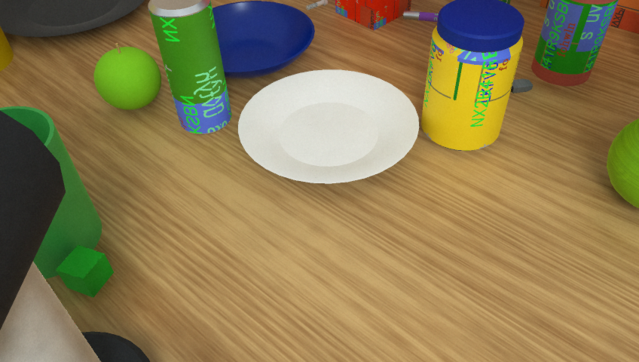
1. need distance the bowl at (260, 37) to the plate at (328, 126)
Reply in plain English.
As the crow flies, the bowl at (260, 37) to the plate at (328, 126) is 0.195 m.
2. With the jar at (471, 72) as zero, what's the depth of pixel (579, 70)? Reply in plain English.
Pixel (579, 70) is more remote from the camera than the jar at (471, 72) by 0.121 m.
3. What's the distance from my viewpoint to the plate at (328, 126)? Reply in plain English.
From where the picture was taken, the plate at (328, 126) is about 0.534 m away.
4. Determine whether the block at (85, 271) or the bowl at (260, 37) is closer to the camera. Reply in plain English.
Of the block at (85, 271) and the bowl at (260, 37), the camera is closer to the block.
